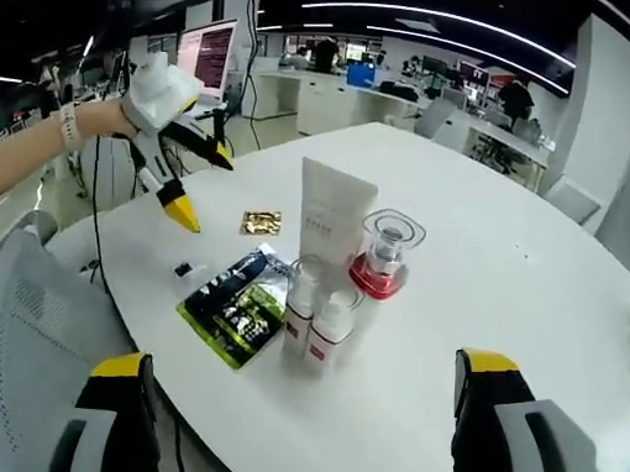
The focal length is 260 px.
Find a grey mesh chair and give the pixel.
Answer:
[17,326]

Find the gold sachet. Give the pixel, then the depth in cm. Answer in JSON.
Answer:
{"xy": [261, 224], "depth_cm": 42.3}

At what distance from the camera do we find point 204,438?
168 mm

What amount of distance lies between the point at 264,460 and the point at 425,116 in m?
2.279

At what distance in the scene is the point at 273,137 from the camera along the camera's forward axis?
109.67 inches

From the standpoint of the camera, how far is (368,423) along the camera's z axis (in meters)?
0.199

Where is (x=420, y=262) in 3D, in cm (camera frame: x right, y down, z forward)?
(16.7, 4.1, 38.7)

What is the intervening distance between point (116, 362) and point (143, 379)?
17 millimetres

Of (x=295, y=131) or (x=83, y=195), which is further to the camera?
(x=295, y=131)

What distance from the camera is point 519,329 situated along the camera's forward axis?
0.946 feet

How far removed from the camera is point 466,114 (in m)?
2.619

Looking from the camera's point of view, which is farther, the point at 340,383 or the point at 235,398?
the point at 340,383

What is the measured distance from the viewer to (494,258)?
0.413 meters

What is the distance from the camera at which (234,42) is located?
1.580ft

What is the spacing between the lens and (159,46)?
339.4 cm

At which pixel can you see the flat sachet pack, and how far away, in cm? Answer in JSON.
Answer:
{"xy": [234, 304], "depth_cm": 29.2}

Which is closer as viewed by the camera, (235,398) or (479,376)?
(479,376)

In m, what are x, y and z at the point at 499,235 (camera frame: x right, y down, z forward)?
(0.417, -0.003, 0.482)

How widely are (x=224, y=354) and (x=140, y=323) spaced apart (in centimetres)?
11.6

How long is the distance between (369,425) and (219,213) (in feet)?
1.294

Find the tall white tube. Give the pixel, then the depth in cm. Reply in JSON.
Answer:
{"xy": [332, 215], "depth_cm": 18.5}
